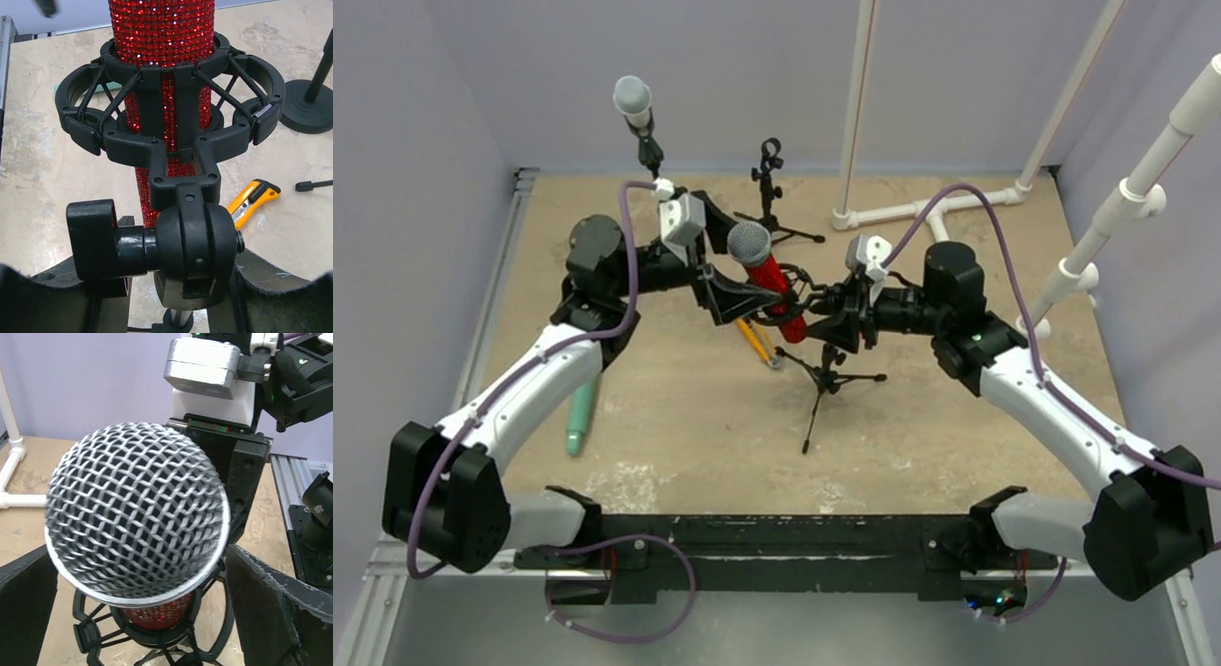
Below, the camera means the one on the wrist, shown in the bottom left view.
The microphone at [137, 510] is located 8.1 cm from the end effector's fingertips.
